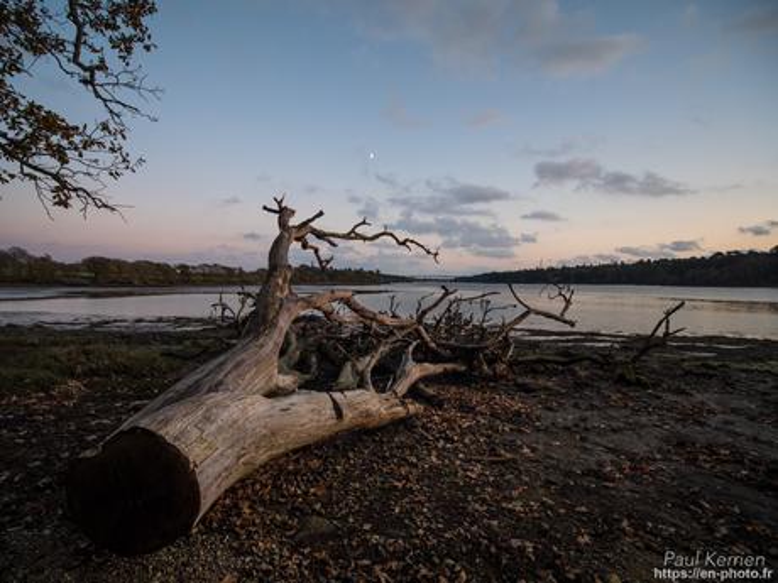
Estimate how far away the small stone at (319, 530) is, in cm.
375.0
